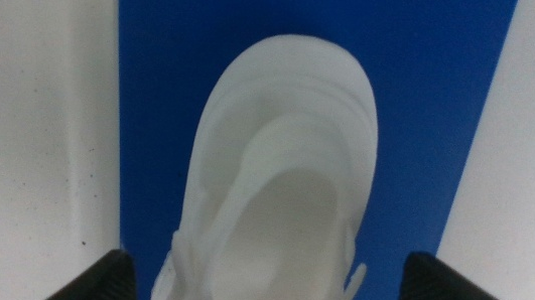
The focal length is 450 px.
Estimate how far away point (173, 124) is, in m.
0.13
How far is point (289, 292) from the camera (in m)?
0.14
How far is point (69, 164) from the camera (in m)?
0.14
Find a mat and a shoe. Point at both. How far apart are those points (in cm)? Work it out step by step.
Mat: at (422, 105), depth ≈ 12.7 cm
Shoe: at (271, 186), depth ≈ 13.1 cm
Gap across the image ≈ 4.8 cm
Depth gap = 13.1 - 12.7 = 0.4 cm
Distance = √(gap across the image² + depth gap²) = √(4.8² + 0.4²) = 4.8 cm
